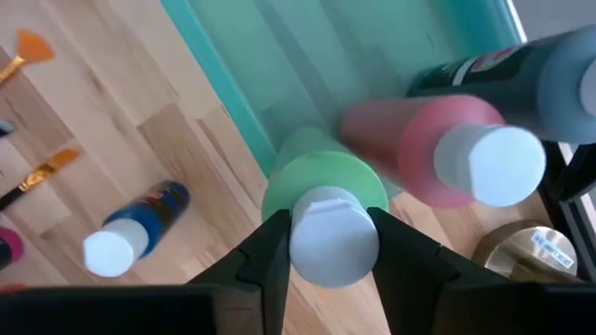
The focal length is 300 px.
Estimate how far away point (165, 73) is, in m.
0.237
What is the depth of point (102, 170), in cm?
24.8
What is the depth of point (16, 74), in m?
0.228
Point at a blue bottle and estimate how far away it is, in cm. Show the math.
Position in the image: (137, 224)
Edge pixels: (118, 210), (155, 247)
Apparent size = √((155 − 118)² + (247 − 210)²) = 52 px
Actual size ≈ 3.1 cm
Depth = focal length × actual size ÷ apparent size = 300 × 3.1 ÷ 52 = 17.9 cm
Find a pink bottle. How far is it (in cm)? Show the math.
Position in the image: (438, 140)
Edge pixels: (442, 97), (444, 207)
Apparent size = √((444 − 442)² + (207 − 97)²) = 110 px
Actual size ≈ 4.7 cm
Depth = focal length × actual size ÷ apparent size = 300 × 4.7 ÷ 110 = 12.8 cm
